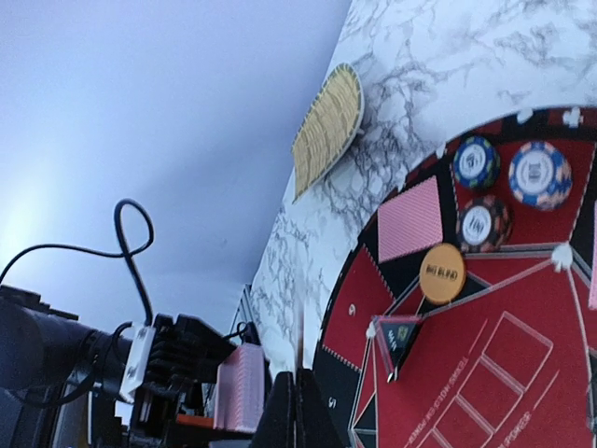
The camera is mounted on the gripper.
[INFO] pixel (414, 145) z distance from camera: 31.5 cm
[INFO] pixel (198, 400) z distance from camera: 107.1 cm
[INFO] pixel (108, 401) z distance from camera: 92.5 cm
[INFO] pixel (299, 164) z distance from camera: 54.1 cm
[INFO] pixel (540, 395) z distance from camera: 13.7 cm
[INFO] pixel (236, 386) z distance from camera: 20.6 cm
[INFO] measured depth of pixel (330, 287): 41.2 cm
